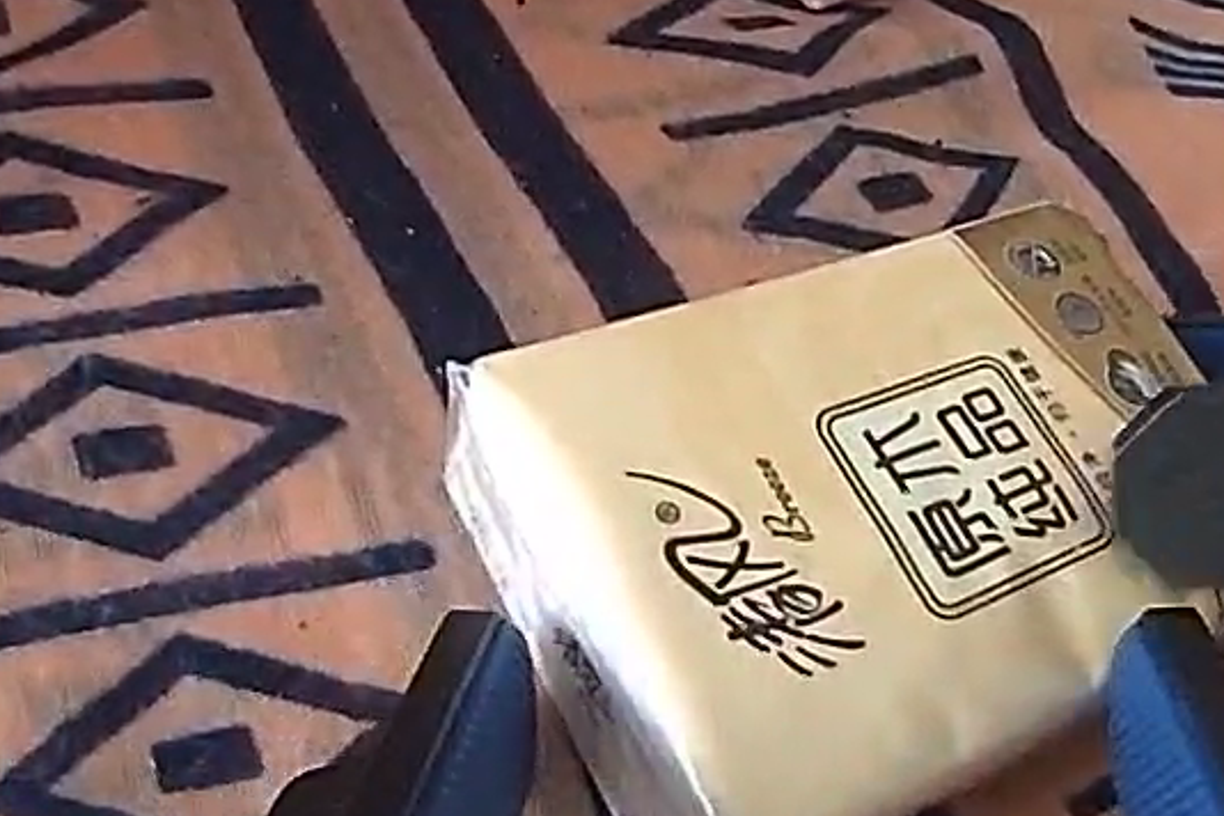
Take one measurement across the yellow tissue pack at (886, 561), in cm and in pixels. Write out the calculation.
Real size ≈ 5.0 cm
Opposite edges: (739, 292), (1000, 768)
Size in the image = √((1000 - 739)² + (768 - 292)²) = 543 px
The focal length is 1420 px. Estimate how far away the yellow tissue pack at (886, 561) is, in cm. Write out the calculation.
Distance from the camera = focal length × real size / size in the image = 1420 × 5.0 / 543 = 13.1 cm
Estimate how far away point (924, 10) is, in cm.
20.8
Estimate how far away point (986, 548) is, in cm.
12.5
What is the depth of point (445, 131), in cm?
16.4
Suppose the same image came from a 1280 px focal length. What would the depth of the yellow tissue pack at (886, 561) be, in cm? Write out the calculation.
Distance from the camera = focal length × real size / size in the image = 1280 × 5.0 / 543 = 11.8 cm
